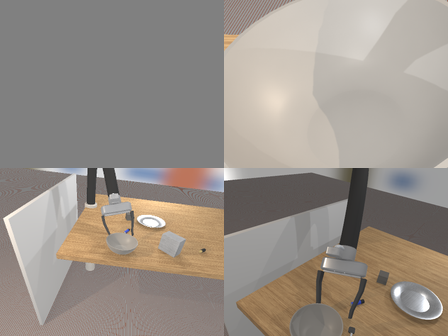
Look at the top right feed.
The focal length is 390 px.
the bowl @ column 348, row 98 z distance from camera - 24 centimeters.
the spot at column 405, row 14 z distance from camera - 23 centimeters.
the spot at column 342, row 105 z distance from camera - 24 centimeters.
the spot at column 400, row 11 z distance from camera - 23 centimeters.
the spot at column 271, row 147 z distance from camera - 22 centimeters.
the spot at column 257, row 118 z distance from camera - 22 centimeters.
